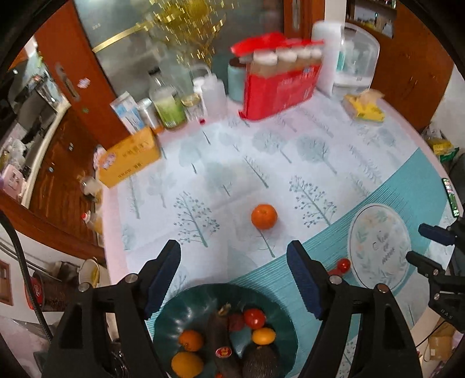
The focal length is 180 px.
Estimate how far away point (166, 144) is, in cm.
45.6
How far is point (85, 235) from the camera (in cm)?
96.7
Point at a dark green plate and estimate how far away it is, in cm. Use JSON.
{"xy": [189, 310], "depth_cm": 25.1}
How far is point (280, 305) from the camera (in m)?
0.253
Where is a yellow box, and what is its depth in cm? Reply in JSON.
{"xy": [136, 151], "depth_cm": 39.2}
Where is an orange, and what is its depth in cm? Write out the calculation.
Location: (264, 214)
Endpoints: (251, 216), (277, 216)
Span in pixels = 277 - 251 = 26 px
True span ≈ 4.6 cm
Depth = focal length × true span / span in pixels = 180 × 4.6 / 26 = 31.8 cm
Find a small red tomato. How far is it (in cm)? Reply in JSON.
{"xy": [254, 317], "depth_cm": 22.4}
